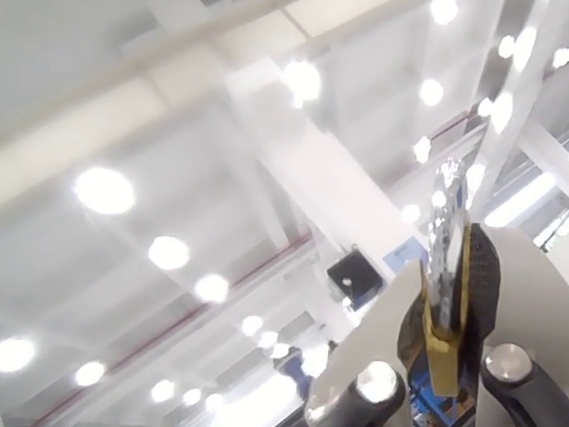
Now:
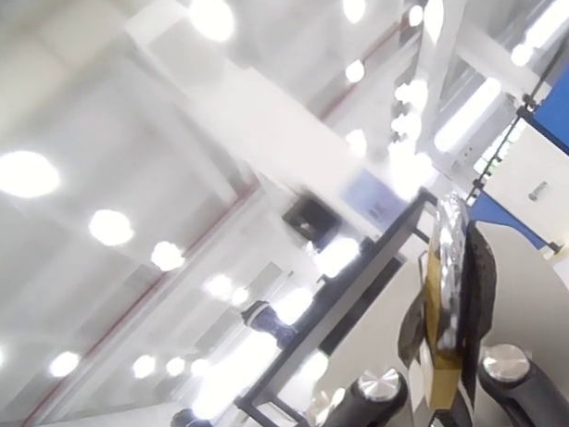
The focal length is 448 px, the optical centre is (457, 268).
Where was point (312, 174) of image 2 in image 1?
[364, 235]
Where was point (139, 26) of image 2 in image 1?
[238, 80]
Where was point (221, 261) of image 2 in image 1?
[259, 302]
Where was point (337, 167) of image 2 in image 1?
[388, 232]
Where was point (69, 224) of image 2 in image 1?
[131, 243]
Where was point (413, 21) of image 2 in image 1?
[482, 112]
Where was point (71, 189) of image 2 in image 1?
[142, 212]
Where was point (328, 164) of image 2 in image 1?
[380, 228]
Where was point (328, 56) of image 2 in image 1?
[399, 131]
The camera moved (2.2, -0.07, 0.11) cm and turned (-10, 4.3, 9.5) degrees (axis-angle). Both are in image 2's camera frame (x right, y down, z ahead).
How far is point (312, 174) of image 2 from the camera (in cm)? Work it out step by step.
Same point in image 1: (364, 235)
Lens distortion: small
With the camera's turn undone = (364, 235) rotated by (10, -4.3, -9.5) degrees = (314, 173)
Disparity in x = 314 - 312 = 2 px, too small to triangulate
Depth ~ 366.2 cm
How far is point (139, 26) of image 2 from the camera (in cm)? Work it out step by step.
Same point in image 1: (238, 80)
Lens distortion: too large to triangulate
Depth ~ 302.8 cm
